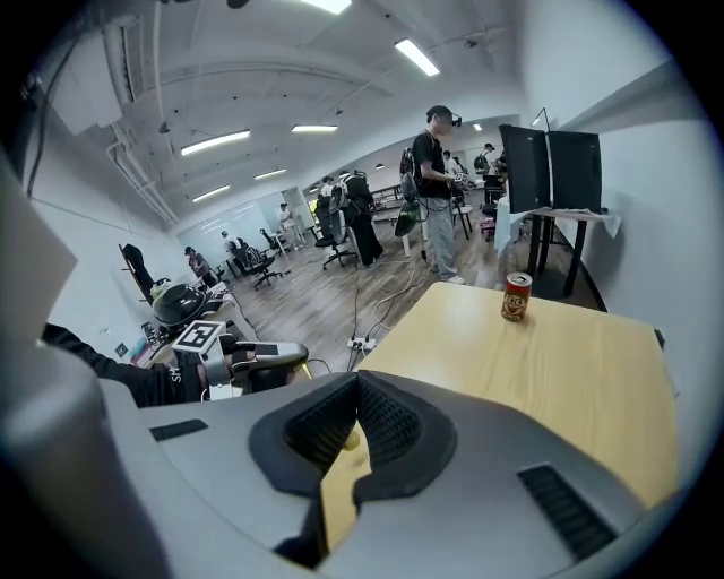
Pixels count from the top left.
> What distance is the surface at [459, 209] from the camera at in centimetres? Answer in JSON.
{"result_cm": 220}
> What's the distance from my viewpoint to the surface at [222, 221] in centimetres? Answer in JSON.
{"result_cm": 457}
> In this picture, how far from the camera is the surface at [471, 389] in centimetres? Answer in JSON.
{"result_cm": 21}
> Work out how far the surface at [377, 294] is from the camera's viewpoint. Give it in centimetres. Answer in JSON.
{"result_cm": 185}
